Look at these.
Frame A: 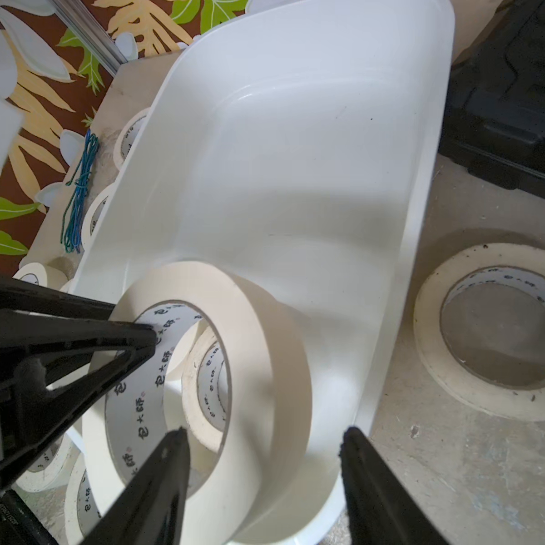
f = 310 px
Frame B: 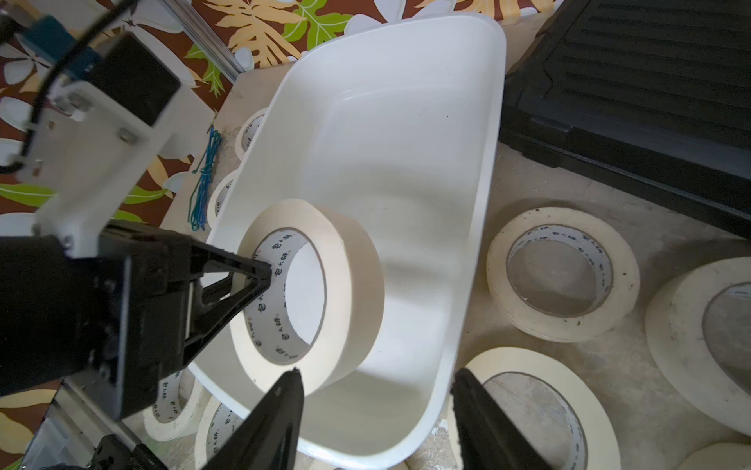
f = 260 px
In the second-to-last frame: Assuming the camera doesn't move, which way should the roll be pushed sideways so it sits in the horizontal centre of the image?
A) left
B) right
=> A
